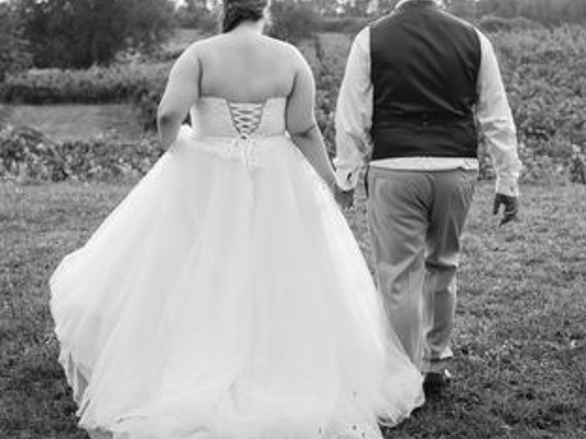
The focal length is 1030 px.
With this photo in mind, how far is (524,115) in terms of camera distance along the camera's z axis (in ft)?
88.8

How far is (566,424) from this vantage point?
256 inches

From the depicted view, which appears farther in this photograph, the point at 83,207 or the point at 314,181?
the point at 83,207

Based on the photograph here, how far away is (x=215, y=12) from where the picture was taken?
6807mm

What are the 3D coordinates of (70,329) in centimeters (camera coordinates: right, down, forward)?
(-143, 71, 666)

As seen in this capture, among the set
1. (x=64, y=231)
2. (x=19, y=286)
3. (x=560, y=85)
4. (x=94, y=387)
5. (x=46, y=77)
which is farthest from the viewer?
(x=46, y=77)

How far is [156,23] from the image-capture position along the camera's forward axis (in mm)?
66038

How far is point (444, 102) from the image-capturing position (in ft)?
21.4

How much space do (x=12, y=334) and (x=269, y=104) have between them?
10.4 feet

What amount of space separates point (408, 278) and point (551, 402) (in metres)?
1.30

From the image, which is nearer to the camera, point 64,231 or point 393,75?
point 393,75

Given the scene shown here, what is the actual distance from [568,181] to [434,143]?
1273 centimetres

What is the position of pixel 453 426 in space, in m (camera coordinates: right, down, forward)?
(1.00, 1.30, 6.46)

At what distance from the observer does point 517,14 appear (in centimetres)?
4490

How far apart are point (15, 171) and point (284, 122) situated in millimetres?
14344

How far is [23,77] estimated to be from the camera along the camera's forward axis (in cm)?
4289

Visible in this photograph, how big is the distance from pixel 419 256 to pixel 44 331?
3.32 meters

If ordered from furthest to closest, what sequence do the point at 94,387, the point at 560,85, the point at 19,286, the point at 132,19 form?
the point at 132,19, the point at 560,85, the point at 19,286, the point at 94,387

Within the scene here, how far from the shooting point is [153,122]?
31.0m

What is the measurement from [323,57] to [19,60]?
10.8 metres

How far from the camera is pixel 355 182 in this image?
681cm

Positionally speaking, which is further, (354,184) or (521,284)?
(521,284)

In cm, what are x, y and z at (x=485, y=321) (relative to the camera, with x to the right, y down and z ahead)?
(164, 87, 881)
